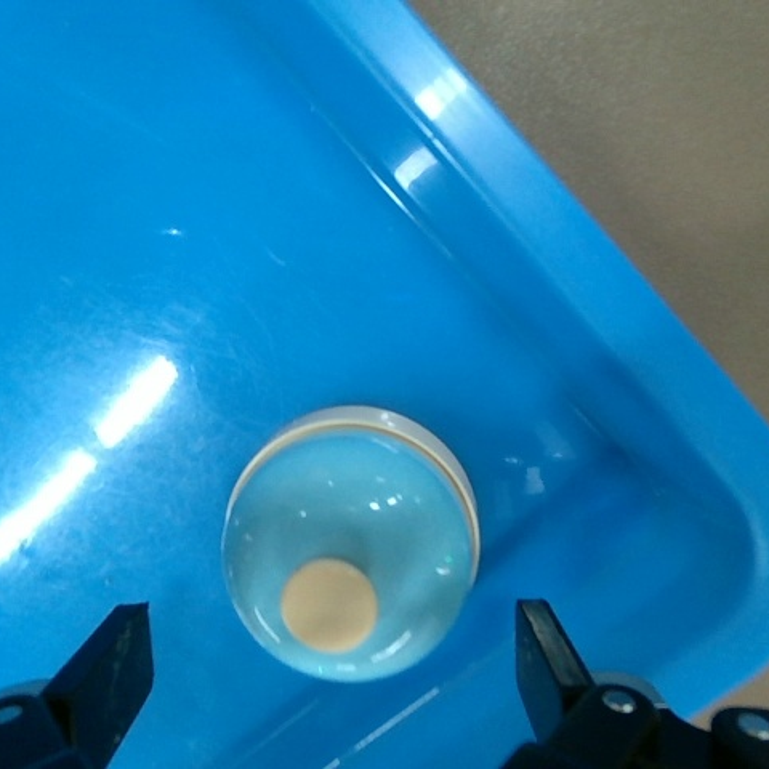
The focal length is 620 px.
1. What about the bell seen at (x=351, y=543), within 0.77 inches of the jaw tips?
no
